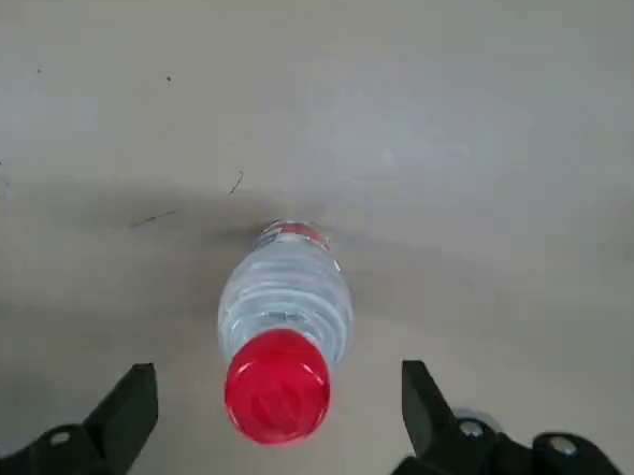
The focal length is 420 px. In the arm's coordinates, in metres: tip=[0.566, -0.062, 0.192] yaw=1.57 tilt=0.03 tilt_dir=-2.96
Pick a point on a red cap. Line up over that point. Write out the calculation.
Red cap: at (276, 383)
Where the gripper would land: (282, 364)
Gap right in the image ≈ 0.000 m
Gap up in the image ≈ 0.008 m (measured parallel to the ground, though from here the point appears below the landing spot)
Image right, in the arm's axes = (cos(yaw), sin(yaw)) = (cos(1.57), sin(1.57)) = (0.001, 1.000)
Image up, in the arm's axes = (-sin(yaw), cos(yaw)) = (-1.000, 0.001)
Move = gap right * image right + gap up * image up = 0.000 * (0.001, 1.000) + 0.008 * (-1.000, 0.001) = (-0.008, 0.000) m
Goal = tip + move = (0.566, -0.062) + (-0.008, 0.000) = (0.558, -0.062) m
Length of the move = sqrt((-0.008)^2 + 0.000^2) = 0.008 m
Lined up already (within 0.02 m)? 0.008 < 0.02, so yes
